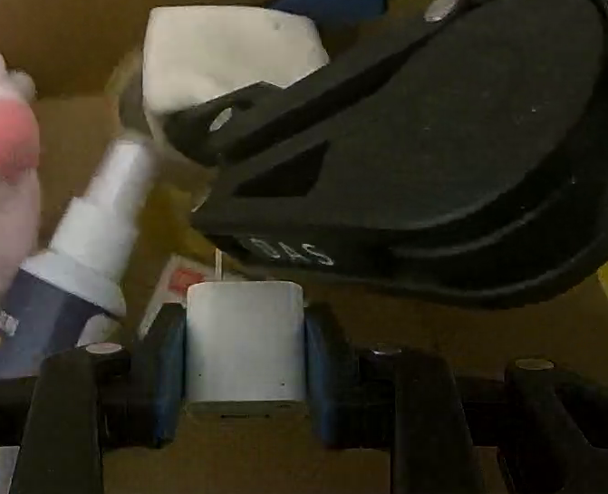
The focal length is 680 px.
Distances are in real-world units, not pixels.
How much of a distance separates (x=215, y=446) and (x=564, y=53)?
16.4 centimetres

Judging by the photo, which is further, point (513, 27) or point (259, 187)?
point (259, 187)

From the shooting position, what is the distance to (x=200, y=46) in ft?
0.585

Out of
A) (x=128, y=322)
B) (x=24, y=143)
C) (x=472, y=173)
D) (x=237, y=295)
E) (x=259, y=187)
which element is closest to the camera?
(x=472, y=173)

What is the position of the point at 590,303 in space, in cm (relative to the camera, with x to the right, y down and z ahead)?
(6.7, 1.5, 14.9)

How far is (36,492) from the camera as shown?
6.5 centimetres

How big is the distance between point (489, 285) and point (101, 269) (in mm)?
122

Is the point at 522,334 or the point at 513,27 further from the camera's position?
the point at 522,334

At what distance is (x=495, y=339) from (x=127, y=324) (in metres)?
0.112

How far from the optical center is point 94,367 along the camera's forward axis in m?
0.097

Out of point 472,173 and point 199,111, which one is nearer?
point 472,173

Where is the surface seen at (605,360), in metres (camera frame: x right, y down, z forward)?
(0.071, 0.028, 0.146)

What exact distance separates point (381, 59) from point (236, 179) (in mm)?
32

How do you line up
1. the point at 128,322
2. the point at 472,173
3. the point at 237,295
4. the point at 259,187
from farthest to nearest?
1. the point at 128,322
2. the point at 237,295
3. the point at 259,187
4. the point at 472,173

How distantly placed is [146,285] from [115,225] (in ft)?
0.114

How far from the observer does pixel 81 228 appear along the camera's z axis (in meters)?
0.176

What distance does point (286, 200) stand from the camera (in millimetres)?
101

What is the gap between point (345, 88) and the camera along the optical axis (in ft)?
0.355

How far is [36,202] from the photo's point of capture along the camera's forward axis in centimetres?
18.0

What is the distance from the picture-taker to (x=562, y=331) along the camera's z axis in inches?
6.38

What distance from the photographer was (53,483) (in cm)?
6.7

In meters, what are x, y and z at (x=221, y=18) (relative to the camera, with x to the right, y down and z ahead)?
(-0.023, -0.064, 0.181)
